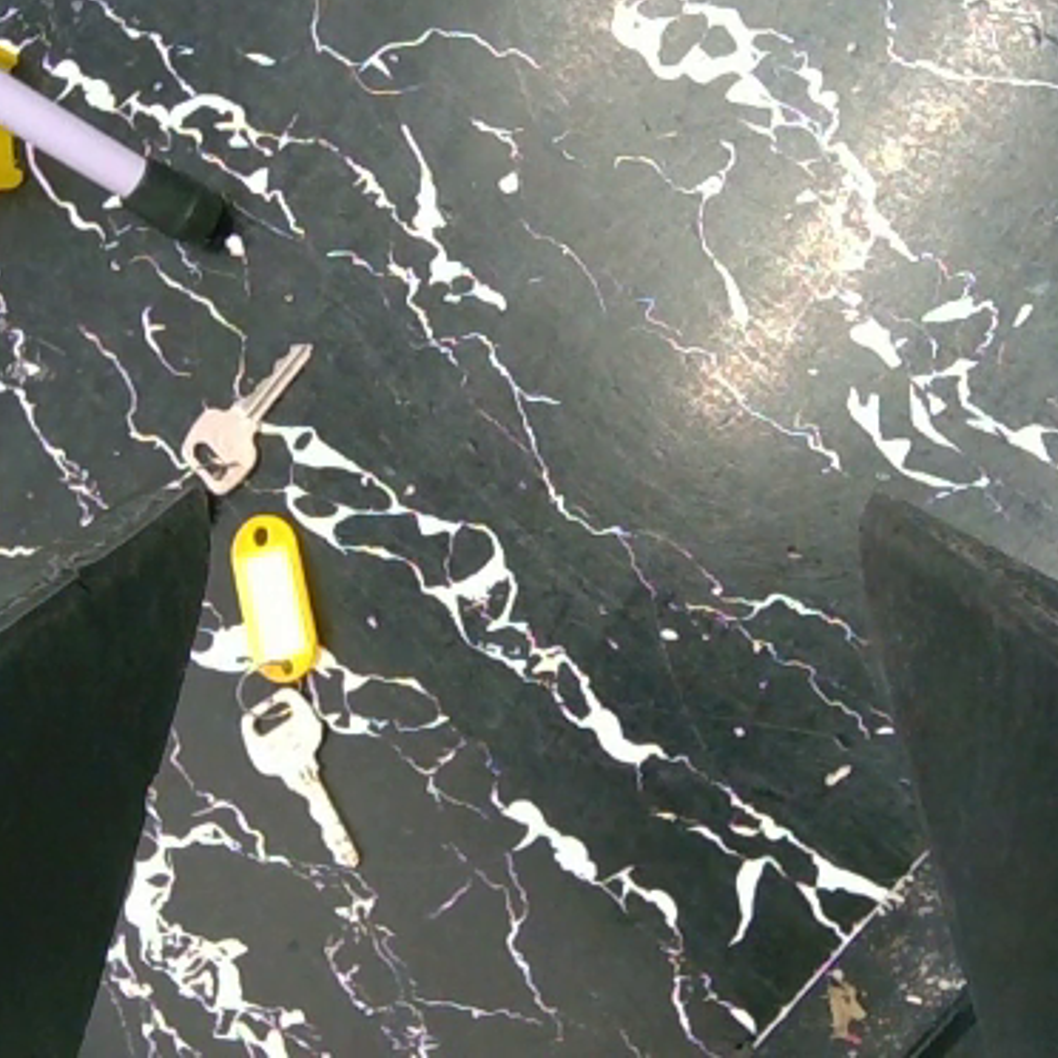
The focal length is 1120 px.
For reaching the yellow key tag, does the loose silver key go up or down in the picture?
down

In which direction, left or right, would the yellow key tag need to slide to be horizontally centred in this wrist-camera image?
right

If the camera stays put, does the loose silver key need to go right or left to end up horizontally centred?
right

